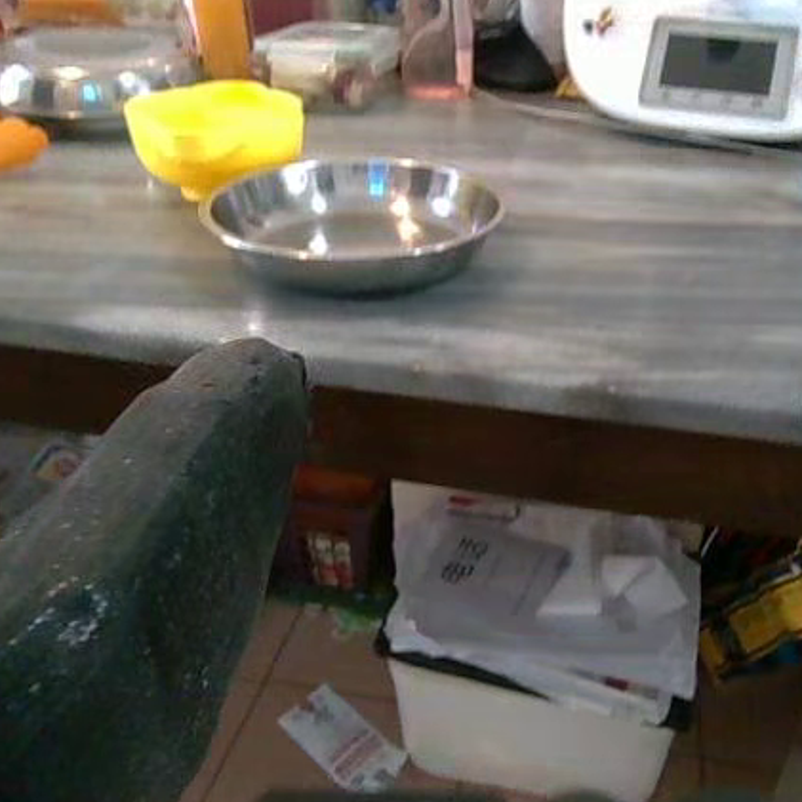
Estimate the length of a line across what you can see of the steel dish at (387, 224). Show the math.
Real size ≈ 14.1 cm
Edges: (210, 230), (498, 221)
Apparent size = √((498 - 210)² + (230 - 221)²) = 288 px
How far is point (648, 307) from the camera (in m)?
0.370
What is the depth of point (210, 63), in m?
0.685
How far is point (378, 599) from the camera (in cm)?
107.7
